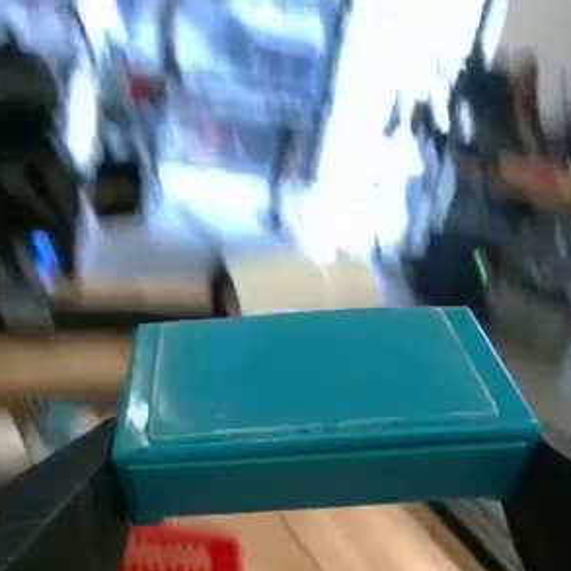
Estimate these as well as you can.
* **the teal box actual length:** 0.062m
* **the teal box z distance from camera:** 0.097m
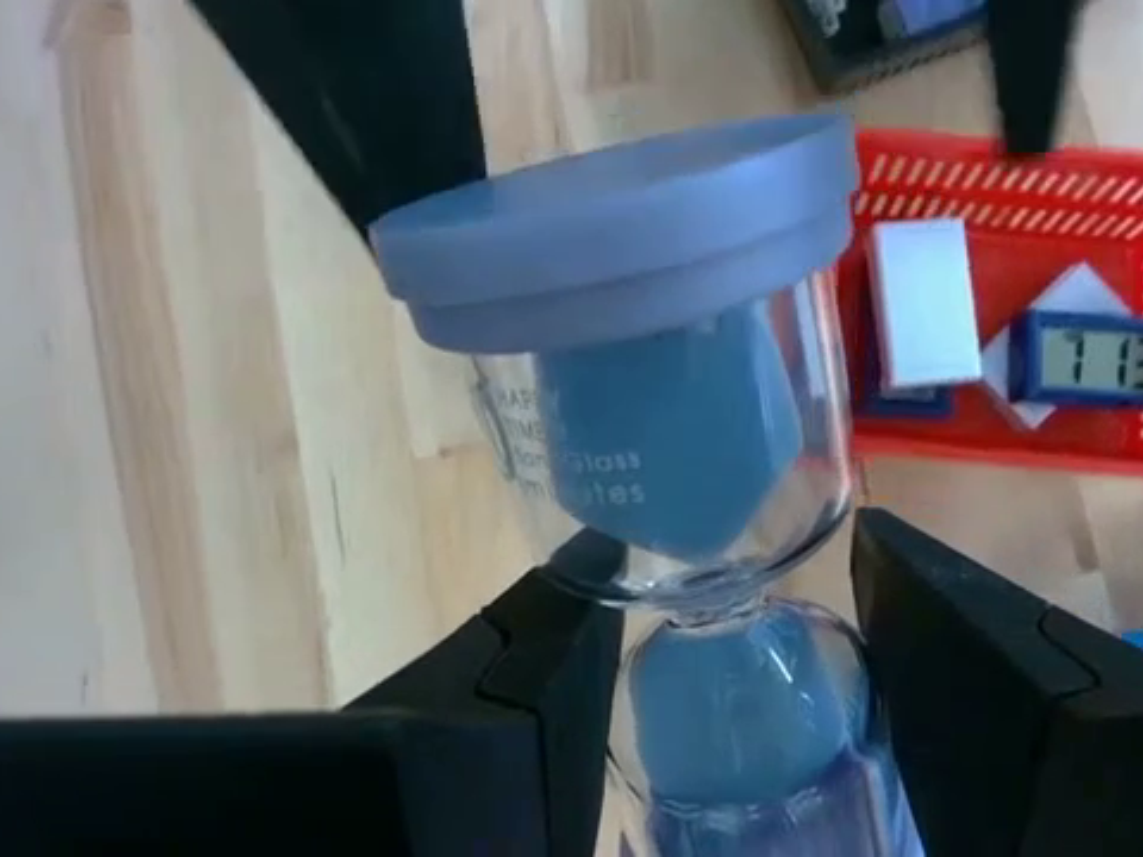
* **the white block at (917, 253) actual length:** 0.061m
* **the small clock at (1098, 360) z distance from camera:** 0.288m
